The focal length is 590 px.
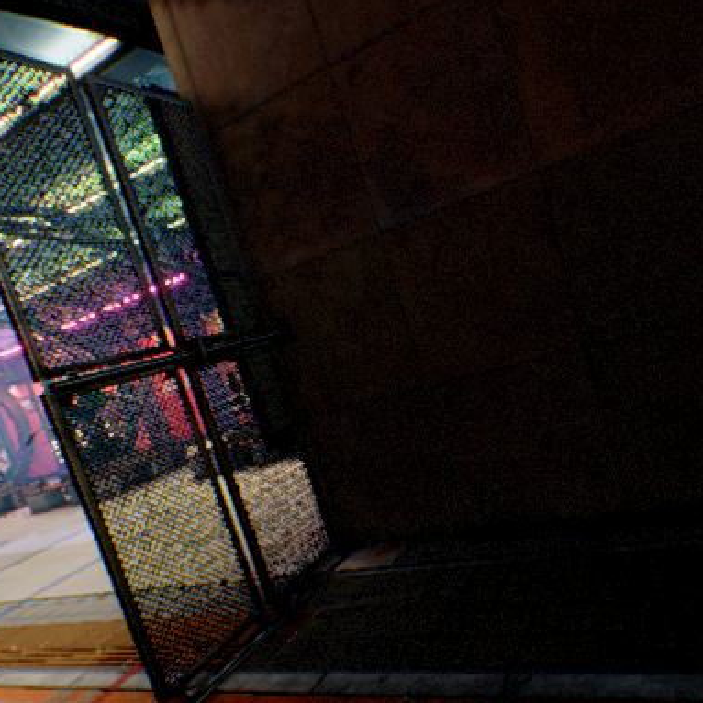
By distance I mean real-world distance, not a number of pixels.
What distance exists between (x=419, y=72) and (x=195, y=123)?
2.38 meters

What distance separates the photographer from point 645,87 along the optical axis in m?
4.26

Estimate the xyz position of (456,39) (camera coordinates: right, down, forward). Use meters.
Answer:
(0.89, -2.52, 4.91)

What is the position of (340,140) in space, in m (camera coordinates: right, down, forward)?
(-0.06, -1.92, 5.58)

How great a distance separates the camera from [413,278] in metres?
5.45

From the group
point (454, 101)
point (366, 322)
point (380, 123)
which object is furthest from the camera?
point (366, 322)

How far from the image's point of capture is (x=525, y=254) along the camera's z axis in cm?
489

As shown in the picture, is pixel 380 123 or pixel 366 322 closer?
pixel 380 123

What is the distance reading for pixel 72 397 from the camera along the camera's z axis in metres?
4.20

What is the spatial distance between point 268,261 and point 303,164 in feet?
3.37

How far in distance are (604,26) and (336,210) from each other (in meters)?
2.65

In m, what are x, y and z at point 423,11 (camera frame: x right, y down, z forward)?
(0.63, -2.78, 5.01)

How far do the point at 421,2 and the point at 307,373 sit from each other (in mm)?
3479

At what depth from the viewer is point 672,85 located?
164 inches

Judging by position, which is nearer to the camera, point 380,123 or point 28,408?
point 380,123

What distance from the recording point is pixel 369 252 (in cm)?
563

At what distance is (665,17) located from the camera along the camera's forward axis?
413 centimetres

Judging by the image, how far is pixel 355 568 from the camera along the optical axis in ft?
18.7

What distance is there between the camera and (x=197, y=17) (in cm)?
613

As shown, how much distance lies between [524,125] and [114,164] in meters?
3.40

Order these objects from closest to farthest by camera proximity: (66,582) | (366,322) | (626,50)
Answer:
1. (626,50)
2. (366,322)
3. (66,582)

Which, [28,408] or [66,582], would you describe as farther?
[28,408]

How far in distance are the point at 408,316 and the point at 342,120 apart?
186 cm
